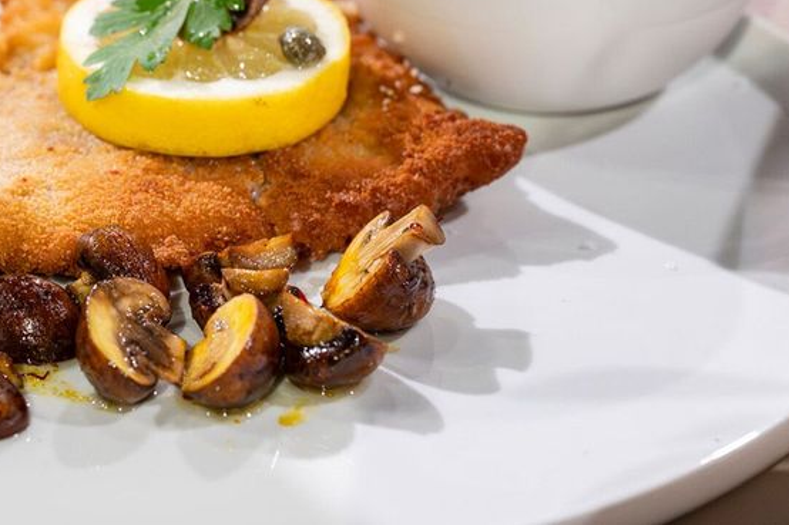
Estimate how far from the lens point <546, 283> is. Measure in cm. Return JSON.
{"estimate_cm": 46.1}
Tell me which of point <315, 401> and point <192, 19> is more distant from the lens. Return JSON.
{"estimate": "point <192, 19>"}
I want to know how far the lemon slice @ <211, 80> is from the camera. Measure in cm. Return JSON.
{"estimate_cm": 48.9}
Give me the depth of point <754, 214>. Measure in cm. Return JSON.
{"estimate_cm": 48.3}
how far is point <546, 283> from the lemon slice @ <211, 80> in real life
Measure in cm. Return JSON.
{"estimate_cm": 8.3}
